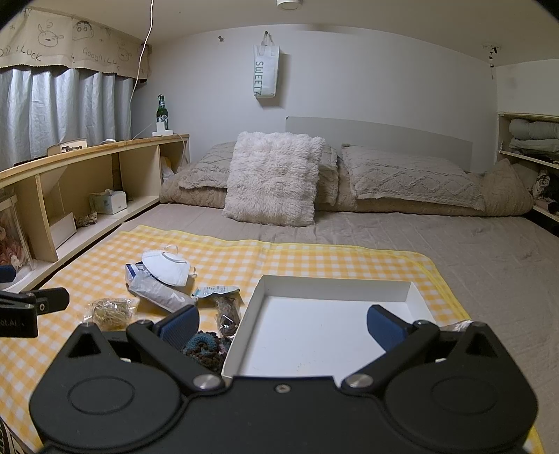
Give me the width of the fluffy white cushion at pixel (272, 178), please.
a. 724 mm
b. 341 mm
b. 341 mm
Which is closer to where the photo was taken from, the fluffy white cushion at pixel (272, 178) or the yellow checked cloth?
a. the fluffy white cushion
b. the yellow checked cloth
b. the yellow checked cloth
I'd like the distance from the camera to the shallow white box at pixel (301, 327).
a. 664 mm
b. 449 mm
b. 449 mm
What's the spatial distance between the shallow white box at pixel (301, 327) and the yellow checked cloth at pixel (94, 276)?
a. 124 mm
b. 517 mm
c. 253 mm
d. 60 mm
b. 517 mm
